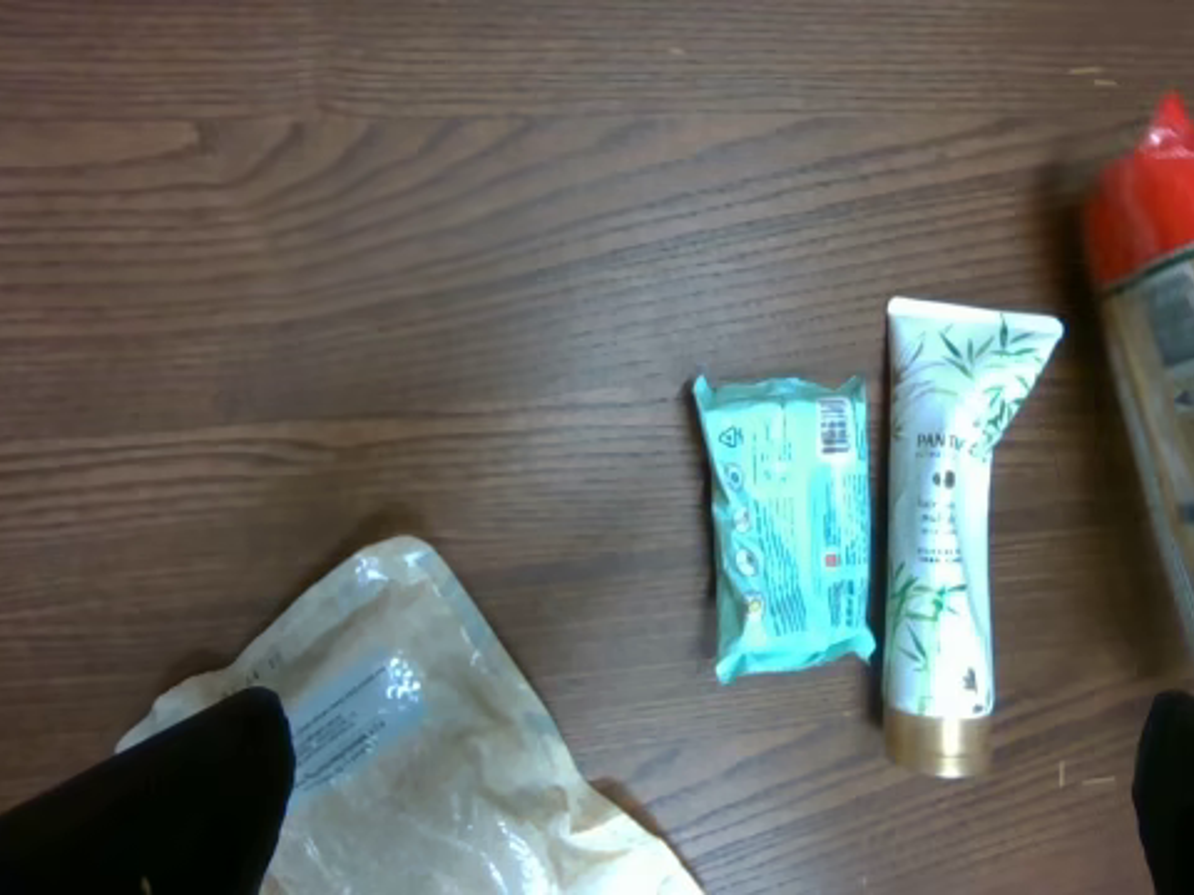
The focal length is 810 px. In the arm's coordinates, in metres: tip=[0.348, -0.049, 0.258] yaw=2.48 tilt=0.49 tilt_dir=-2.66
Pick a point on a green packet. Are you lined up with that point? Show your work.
Green packet: at (782, 423)
Spot straight below the gripper: (570, 518)
Offset right in the image: about 0.088 m
Offset up in the image: about 0.042 m
Image right, in the arm's axes = (cos(yaw), sin(yaw)) = (cos(2.48), sin(2.48)) = (-0.789, 0.614)
Image up, in the arm's axes = (-sin(yaw), cos(yaw)) = (-0.614, -0.789)
Move = offset right * image right + offset up * image up = 0.088 * (-0.789, 0.614) + 0.042 * (-0.614, -0.789) = (-0.095, 0.021) m
Target = tip + move = (0.348, -0.049) + (-0.095, 0.021) = (0.253, -0.028) m
Distance to move = sqrt((-0.095)^2 + 0.021^2) = 0.097 m
Lined up (within 0.02 m)? 0.097 >= 0.02, so no
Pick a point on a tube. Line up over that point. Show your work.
Tube: at (971, 351)
Spot straight below the gripper: (570, 518)
Offset right in the image: about 0.175 m
Offset up in the image: about 0.075 m
Image right, in the arm's axes = (cos(yaw), sin(yaw)) = (cos(2.48), sin(2.48)) = (-0.789, 0.614)
Image up, in the arm's axes = (-sin(yaw), cos(yaw)) = (-0.614, -0.789)
Move = offset right * image right + offset up * image up = 0.175 * (-0.789, 0.614) + 0.075 * (-0.614, -0.789) = (-0.184, 0.048) m
Target = tip + move = (0.348, -0.049) + (-0.184, 0.048) = (0.164, -0.001) m
Distance to move = sqrt((-0.184)^2 + 0.048^2) = 0.190 m
Lined up before moving (within 0.02 m)? 0.190 >= 0.02, so no
